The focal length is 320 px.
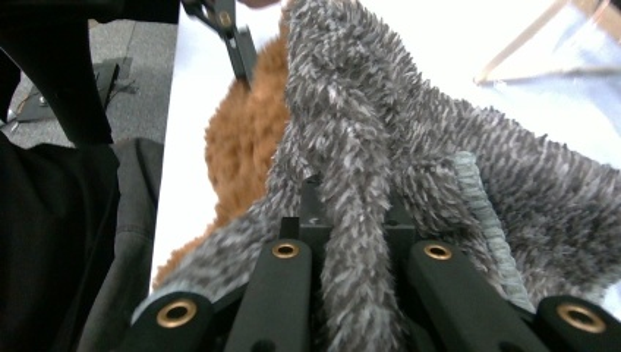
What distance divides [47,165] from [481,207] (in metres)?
0.399

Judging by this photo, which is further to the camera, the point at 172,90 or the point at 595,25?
the point at 595,25

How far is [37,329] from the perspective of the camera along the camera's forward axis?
24.5 centimetres

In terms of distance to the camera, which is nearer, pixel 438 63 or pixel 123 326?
pixel 123 326

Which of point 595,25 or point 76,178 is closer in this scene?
point 76,178

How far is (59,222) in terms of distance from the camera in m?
0.283

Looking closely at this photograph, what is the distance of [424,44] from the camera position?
360 mm

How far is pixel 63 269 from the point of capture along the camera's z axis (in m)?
0.270

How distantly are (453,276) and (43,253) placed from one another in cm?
32.1

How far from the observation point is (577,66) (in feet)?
1.124

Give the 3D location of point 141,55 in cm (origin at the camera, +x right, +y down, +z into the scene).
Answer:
(-74.8, -54.2, 140.5)

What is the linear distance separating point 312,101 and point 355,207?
36mm

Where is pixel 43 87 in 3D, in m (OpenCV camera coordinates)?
(-0.358, -0.120, 0.424)

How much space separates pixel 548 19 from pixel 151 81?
1.387 meters

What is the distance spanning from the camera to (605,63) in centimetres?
34.6

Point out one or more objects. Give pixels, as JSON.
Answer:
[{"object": "grey garment", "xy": [410, 147]}, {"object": "bear", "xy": [242, 132]}]

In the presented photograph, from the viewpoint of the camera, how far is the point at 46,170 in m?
0.319

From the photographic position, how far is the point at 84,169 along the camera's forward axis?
1.159 ft
